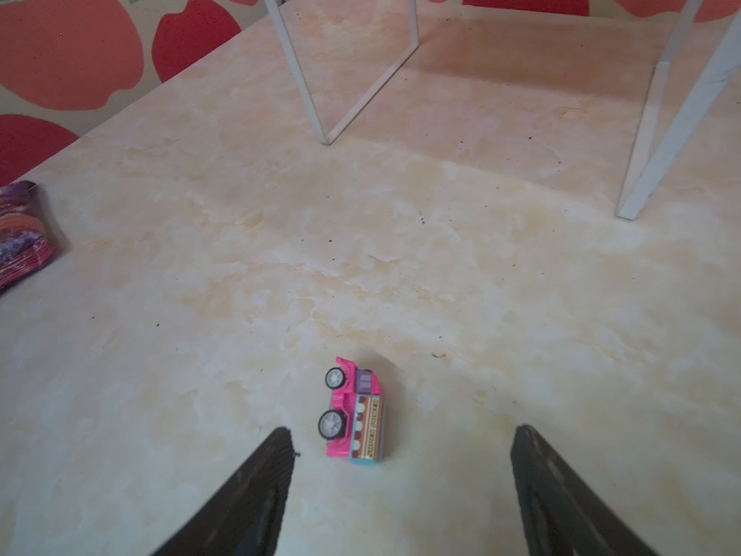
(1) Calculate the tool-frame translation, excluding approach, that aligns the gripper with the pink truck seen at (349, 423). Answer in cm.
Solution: left 2.7 cm, down 5.3 cm
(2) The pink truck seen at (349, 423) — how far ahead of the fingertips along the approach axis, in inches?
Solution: 1.9 in
